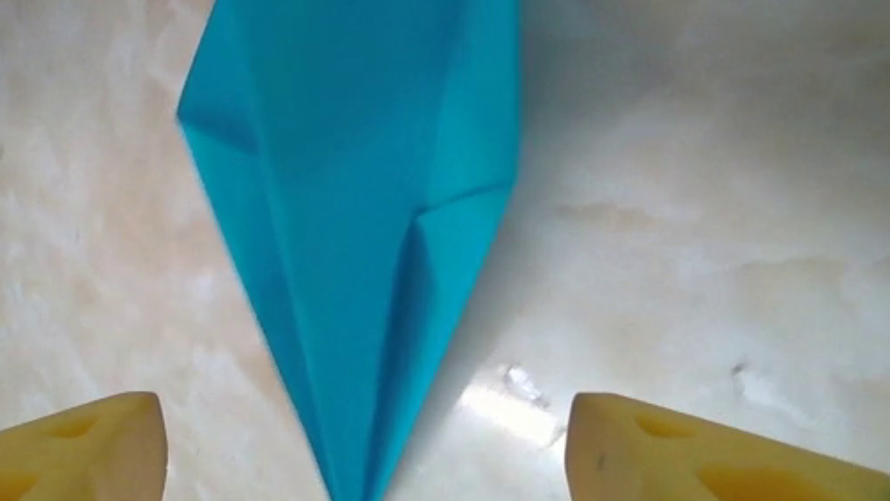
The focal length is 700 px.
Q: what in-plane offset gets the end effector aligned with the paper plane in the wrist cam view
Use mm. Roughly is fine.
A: 0 mm to the left, then 18 mm up
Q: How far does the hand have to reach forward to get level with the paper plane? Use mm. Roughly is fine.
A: Around 75 mm
